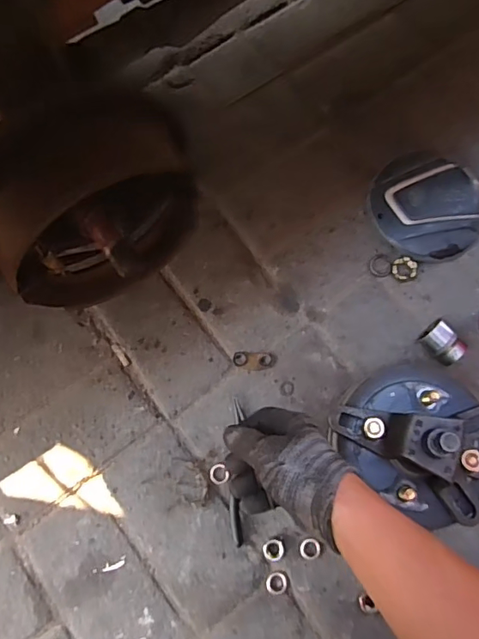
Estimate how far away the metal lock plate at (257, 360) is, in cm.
60.0
